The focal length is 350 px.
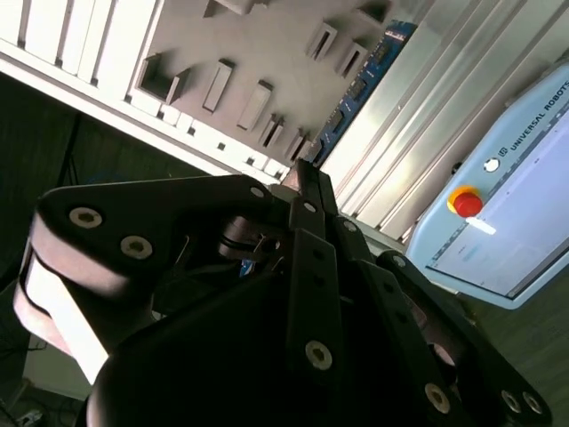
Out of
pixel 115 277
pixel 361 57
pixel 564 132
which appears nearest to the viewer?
pixel 115 277

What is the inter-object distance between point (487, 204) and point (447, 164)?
0.067 meters

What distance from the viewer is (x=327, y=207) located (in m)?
0.139

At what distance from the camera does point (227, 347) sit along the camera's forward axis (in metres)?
0.068

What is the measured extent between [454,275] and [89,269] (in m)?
0.503

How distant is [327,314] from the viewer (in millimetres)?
79

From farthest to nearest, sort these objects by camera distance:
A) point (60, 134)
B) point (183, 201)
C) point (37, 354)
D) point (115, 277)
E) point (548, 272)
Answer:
point (37, 354) → point (60, 134) → point (548, 272) → point (183, 201) → point (115, 277)

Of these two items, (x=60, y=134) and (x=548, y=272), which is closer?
(x=548, y=272)

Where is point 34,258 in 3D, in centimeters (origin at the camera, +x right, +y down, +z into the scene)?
(-5.5, 1.1, 7.7)

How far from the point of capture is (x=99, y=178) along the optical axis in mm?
1377

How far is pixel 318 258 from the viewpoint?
0.098 m

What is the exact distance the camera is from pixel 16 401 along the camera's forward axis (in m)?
1.953

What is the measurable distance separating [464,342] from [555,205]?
1.441 ft

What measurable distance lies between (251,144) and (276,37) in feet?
0.398

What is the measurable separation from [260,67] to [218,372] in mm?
366

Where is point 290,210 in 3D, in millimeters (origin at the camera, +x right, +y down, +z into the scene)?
(2, 0, 121)

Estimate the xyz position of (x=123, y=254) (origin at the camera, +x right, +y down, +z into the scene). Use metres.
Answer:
(-0.033, 0.009, 0.071)

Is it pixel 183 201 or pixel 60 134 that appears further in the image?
pixel 60 134

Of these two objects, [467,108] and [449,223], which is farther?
[449,223]

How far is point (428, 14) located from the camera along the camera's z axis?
13.94 inches

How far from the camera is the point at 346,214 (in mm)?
478

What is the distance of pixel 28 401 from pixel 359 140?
8.264 feet

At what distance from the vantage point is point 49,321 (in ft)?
0.281
